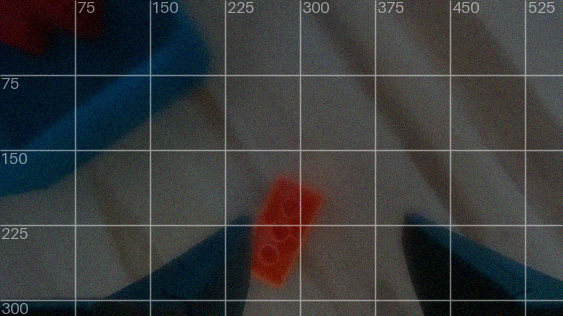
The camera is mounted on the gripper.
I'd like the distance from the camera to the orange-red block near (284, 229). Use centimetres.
20.9
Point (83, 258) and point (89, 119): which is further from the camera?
point (83, 258)
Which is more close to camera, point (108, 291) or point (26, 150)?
point (26, 150)
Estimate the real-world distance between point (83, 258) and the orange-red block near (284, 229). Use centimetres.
15.5
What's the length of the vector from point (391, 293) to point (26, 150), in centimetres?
22.8
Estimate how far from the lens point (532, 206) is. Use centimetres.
20.3
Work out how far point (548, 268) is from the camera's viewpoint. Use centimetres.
19.9
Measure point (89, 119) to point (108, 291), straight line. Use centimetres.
12.9
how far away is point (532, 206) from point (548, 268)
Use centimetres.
3.9
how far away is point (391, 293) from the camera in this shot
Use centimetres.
21.3
